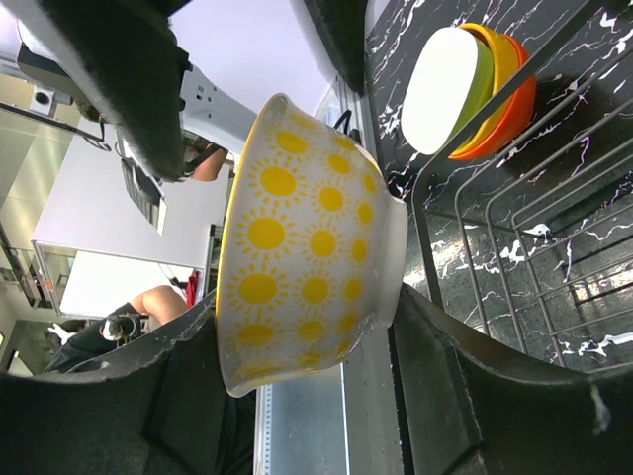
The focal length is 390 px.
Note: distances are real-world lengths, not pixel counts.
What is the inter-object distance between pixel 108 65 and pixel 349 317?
112 mm

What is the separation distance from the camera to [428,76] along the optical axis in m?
0.351

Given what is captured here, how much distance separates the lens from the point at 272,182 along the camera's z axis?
0.110 metres

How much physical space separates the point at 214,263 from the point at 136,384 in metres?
2.648

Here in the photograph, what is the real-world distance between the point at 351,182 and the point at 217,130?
0.425 metres

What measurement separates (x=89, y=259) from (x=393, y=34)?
3.071 metres

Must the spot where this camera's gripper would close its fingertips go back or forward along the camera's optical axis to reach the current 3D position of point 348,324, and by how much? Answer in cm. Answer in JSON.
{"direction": "back", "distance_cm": 2.5}

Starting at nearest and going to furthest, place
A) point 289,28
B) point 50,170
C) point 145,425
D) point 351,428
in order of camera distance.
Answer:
point 145,425 → point 351,428 → point 289,28 → point 50,170

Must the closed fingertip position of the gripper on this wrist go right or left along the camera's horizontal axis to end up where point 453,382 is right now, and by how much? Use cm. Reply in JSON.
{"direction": "right", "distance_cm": 3.1}

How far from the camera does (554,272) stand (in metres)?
0.309

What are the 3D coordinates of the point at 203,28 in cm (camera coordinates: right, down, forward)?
(-22.5, -41.0, 73.7)

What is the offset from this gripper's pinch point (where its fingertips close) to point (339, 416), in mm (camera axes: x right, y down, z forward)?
(30, 238, 420)

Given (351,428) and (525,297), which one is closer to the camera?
(525,297)

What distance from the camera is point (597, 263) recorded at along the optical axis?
0.279m

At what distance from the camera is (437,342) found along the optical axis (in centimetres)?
9.5

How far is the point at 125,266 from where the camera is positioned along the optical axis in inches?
120.61

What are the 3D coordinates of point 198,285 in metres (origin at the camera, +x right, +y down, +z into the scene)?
(-0.802, 0.287, 2.541)

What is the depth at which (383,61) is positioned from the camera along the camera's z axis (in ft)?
2.153

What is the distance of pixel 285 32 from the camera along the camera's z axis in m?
0.753

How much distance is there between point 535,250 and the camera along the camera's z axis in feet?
1.075

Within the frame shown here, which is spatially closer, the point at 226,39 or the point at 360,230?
the point at 360,230

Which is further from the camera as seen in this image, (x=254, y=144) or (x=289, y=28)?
(x=289, y=28)

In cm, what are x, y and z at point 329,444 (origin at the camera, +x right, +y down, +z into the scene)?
(1.4, 30.5, 57.9)

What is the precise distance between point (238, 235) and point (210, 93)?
441 millimetres

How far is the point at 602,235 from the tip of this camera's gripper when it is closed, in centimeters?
24.7

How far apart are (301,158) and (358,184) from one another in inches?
0.80

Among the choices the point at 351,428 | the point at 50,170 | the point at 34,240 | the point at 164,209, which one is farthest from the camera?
the point at 50,170
